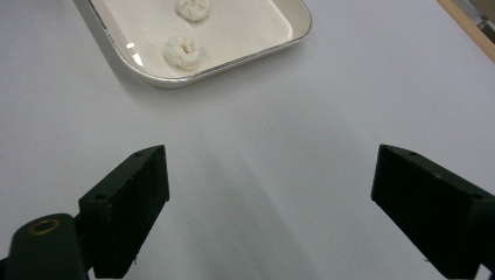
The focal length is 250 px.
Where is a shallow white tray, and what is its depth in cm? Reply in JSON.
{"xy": [250, 28], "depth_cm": 20.1}
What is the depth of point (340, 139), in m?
0.188
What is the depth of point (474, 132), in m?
0.241
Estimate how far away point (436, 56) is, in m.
0.271
